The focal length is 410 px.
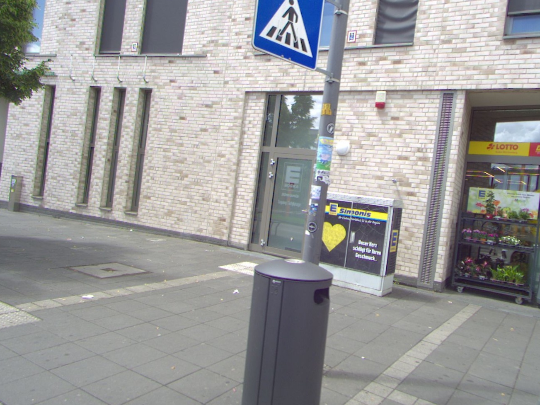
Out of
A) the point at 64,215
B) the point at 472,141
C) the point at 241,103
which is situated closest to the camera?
the point at 472,141

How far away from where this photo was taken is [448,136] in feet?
24.2

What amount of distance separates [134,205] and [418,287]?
25.6 ft

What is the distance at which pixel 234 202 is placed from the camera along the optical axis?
9.97 meters

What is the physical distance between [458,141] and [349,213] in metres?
2.48

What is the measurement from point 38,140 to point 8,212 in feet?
7.31

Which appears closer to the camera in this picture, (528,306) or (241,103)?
(528,306)

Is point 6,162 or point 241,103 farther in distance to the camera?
point 6,162

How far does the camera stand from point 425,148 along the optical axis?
7.56 metres

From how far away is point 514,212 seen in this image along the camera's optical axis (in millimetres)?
7038

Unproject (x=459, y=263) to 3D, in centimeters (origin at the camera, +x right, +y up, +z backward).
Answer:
(370, -115, -768)

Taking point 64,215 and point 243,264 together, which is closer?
point 243,264

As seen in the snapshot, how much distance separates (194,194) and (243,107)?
243 cm

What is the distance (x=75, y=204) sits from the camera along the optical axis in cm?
1216

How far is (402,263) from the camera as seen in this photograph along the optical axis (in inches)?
303

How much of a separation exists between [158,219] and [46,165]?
4552 mm

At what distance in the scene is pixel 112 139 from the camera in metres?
11.8

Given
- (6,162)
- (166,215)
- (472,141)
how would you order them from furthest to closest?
(6,162)
(166,215)
(472,141)

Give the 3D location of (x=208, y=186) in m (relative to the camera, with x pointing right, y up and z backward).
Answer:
(-1.51, 0.38, -10.34)

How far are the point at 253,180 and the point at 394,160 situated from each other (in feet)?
11.2

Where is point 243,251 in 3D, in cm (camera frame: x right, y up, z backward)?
(-59, -109, -959)

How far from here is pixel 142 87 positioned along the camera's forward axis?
1132 centimetres

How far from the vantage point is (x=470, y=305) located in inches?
258
